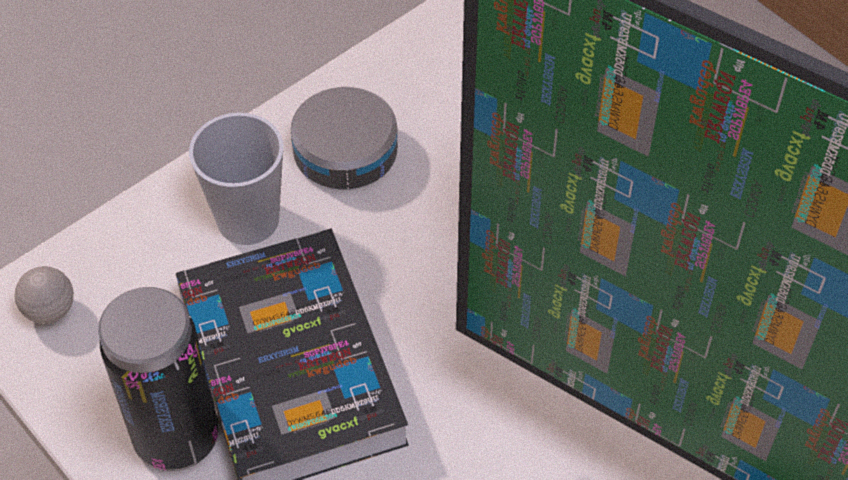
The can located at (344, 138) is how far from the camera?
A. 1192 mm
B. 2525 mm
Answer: A
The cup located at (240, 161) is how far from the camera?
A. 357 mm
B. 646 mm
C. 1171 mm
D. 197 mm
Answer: C
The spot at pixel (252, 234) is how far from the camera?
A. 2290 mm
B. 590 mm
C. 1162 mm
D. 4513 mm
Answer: C
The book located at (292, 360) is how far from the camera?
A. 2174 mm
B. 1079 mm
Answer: B
